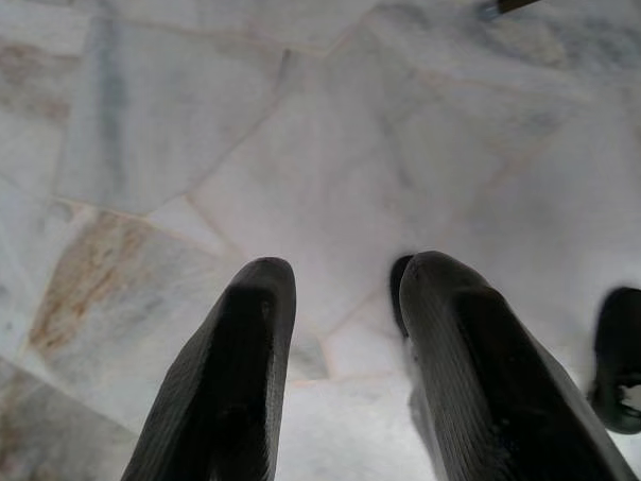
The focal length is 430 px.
Operator: i need the depth for point 524,68
Tell me briefly.
Robot: From the lens, point 524,68 is about 632 millimetres away.
Operator: Less than 500 millimetres from the camera: is that where point 351,329 is?
Robot: no
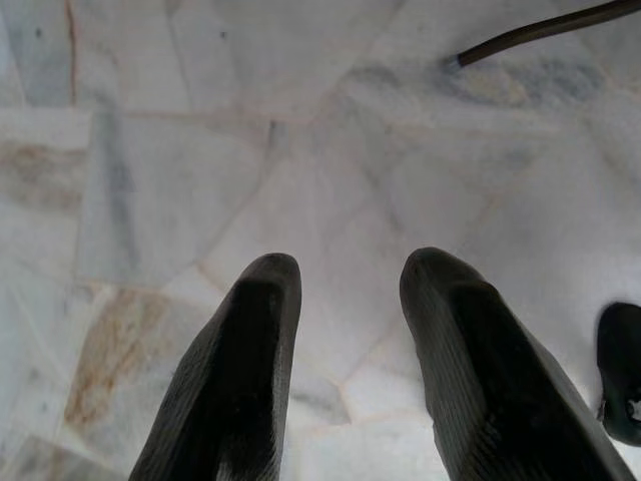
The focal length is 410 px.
Operator: i need the depth for point 35,43
Tell me briefly.
Robot: From the lens, point 35,43 is about 822 millimetres away.
Operator: Less than 400 millimetres from the camera: is that where point 39,109 is?
Robot: no
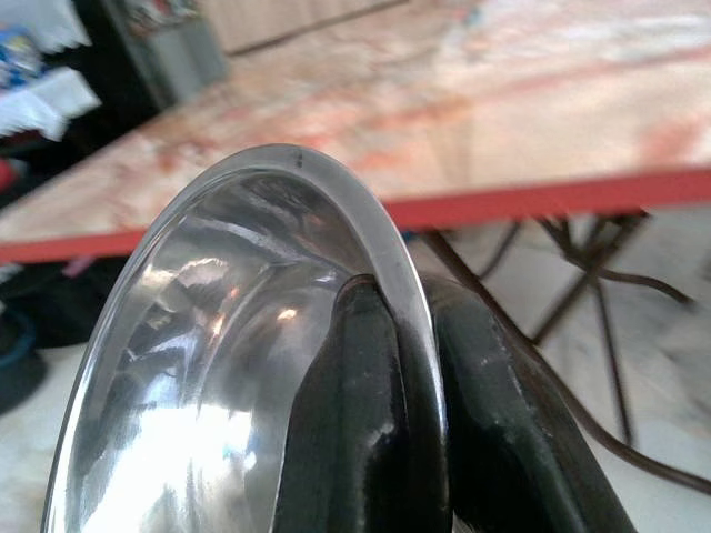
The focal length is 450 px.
Operator: i need the depth for point 474,185
Tell me briefly.
Robot: From the lens, point 474,185 is about 212 millimetres away.
Operator: Less than 570 millimetres from the camera: is that where point 368,156 is?
Robot: yes
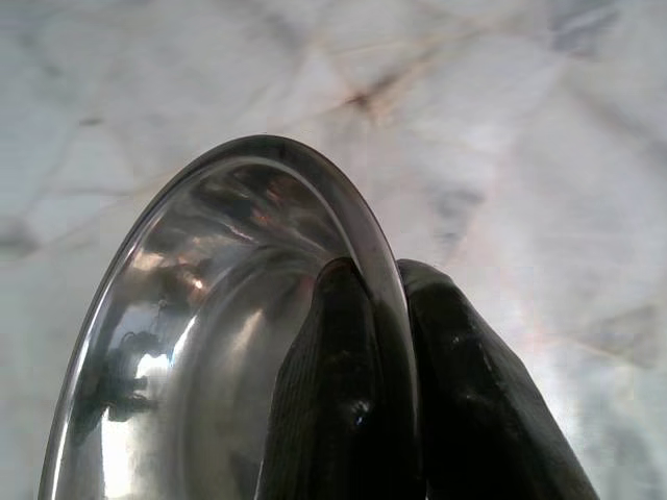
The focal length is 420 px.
Operator: i need the depth for point 616,107
Tell me briefly.
Robot: From the lens, point 616,107 is about 747 millimetres away.
Operator: Less than 830 millimetres from the camera: is that where point 602,365 is?
Robot: yes
